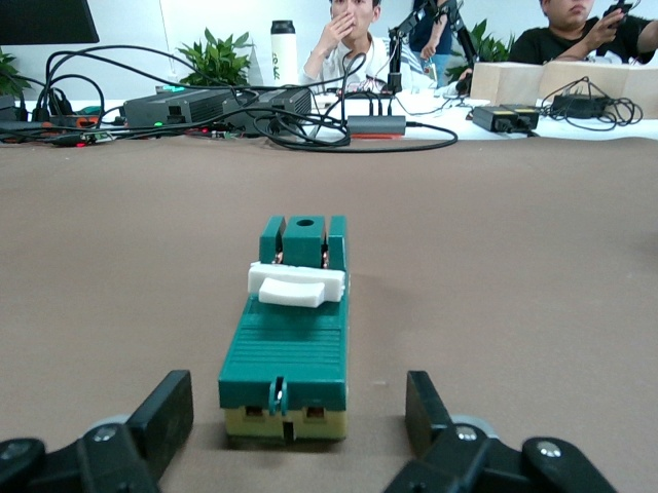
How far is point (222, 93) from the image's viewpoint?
0.746m

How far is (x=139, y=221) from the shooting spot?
0.337 meters

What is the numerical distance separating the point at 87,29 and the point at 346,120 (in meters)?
0.500

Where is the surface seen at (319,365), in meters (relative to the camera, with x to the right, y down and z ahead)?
(-0.005, 0.040, 0.140)

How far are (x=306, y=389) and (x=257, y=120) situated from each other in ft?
1.820

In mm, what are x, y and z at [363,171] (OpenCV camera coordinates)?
(36, -92, 458)

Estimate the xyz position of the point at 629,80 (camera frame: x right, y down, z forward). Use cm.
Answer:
(57.4, -33.0, 76.2)

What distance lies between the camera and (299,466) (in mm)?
136

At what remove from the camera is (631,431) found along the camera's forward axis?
0.476 ft

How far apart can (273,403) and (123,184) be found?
384mm

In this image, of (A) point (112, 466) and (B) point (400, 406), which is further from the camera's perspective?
(B) point (400, 406)

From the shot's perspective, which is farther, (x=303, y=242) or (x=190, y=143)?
(x=190, y=143)

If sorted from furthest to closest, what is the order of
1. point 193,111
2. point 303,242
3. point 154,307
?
1. point 193,111
2. point 154,307
3. point 303,242

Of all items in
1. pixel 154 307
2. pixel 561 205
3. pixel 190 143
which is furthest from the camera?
pixel 190 143

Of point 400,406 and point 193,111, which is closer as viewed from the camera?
point 400,406

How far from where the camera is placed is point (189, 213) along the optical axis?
352 millimetres

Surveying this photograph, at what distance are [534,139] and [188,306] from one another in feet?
1.841

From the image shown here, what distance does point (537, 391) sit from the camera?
163 mm

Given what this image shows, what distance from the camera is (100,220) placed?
1.119 feet

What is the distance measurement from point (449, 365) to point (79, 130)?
0.697 metres

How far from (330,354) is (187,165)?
16.35 inches

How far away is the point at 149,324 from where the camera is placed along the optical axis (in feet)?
0.687

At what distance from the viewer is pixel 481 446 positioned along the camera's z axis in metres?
0.102
